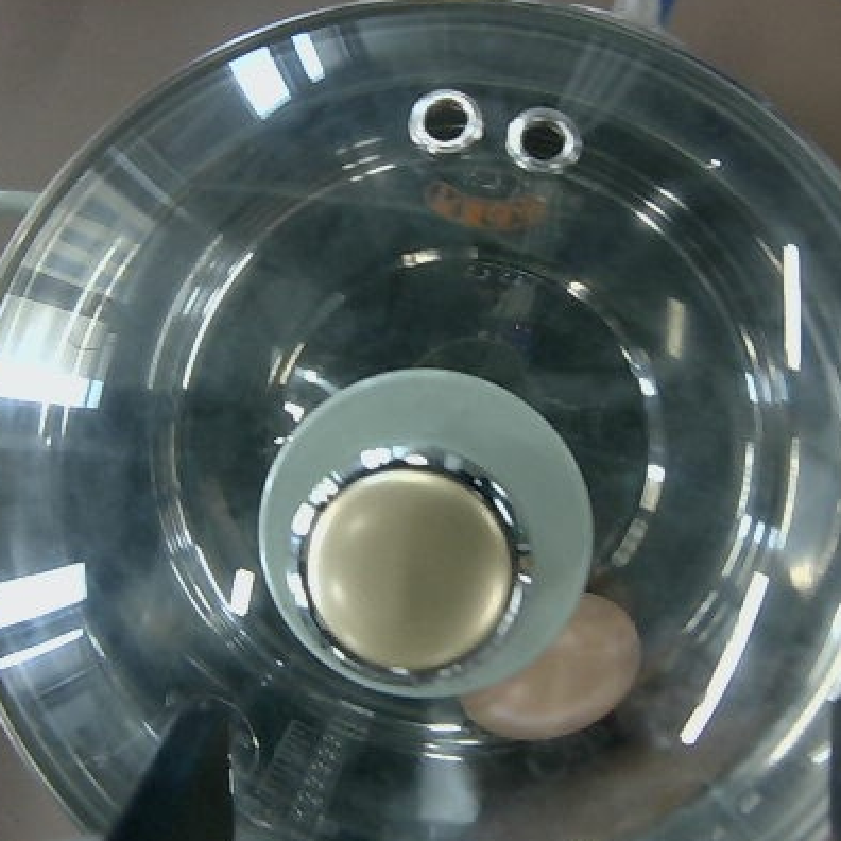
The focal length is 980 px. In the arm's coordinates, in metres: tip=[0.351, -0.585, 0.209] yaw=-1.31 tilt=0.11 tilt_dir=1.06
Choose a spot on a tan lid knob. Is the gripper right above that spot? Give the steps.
Tan lid knob: at (408, 553)
Going straight down, the gripper lands at: (524, 659)
Error right in the picture ≈ -0.019 m
Error up in the picture ≈ 0.026 m
Picture right, in the arm's axes = (cos(yaw), sin(yaw)) = (cos(-1.31), sin(-1.31)) = (0.258, -0.966)
Picture up, in the arm's axes = (-sin(yaw), cos(yaw)) = (0.966, 0.258)
Move = error right × picture right + error up × picture up = -0.019 × (0.258, -0.966) + 0.026 × (0.966, 0.258) = (0.020, 0.025) m
Target = tip + move = (0.351, -0.585) + (0.020, 0.025) = (0.371, -0.560) m
Length of the move = √(0.020² + 0.025²) = 0.032 m
Lined up (within 0.02 m)? 0.032 ≥ 0.02, so no
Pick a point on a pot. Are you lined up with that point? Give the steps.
Pot: at (451, 325)
Going straight down, the gripper lands at: (524, 659)
Error right in the picture ≈ -0.023 m
Error up in the picture ≈ 0.068 m
Picture right, in the arm's axes = (cos(yaw), sin(yaw)) = (cos(-1.31), sin(-1.31)) = (0.258, -0.966)
Picture up, in the arm's axes = (-sin(yaw), cos(yaw)) = (0.966, 0.258)
Move = error right × picture right + error up × picture up = -0.023 × (0.258, -0.966) + 0.068 × (0.966, 0.258) = (0.060, 0.040) m
Target = tip + move = (0.351, -0.585) + (0.060, 0.040) = (0.411, -0.545) m
Length of the move = √(0.060² + 0.040²) = 0.072 m
Lined up (within 0.02 m)? 0.072 ≥ 0.02, so no
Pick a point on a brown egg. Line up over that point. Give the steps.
Brown egg: at (578, 680)
Going straight down, the gripper lands at: (524, 659)
Error right in the picture ≈ 0.015 m
Error up in the picture ≈ -0.039 m
Picture right, in the arm's axes = (cos(yaw), sin(yaw)) = (cos(-1.31), sin(-1.31)) = (0.258, -0.966)
Picture up, in the arm's axes = (-sin(yaw), cos(yaw)) = (0.966, 0.258)
Move = error right × picture right + error up × picture up = 0.015 × (0.258, -0.966) + (-0.039) × (0.966, 0.258) = (-0.034, -0.025) m
Target = tip + move = (0.351, -0.585) + (-0.034, -0.025) = (0.317, -0.610) m
Length of the move = √((-0.034)² + (-0.025)²) = 0.042 m
Lined up before the move (within 0.02 m)? 0.042 ≥ 0.02, so no
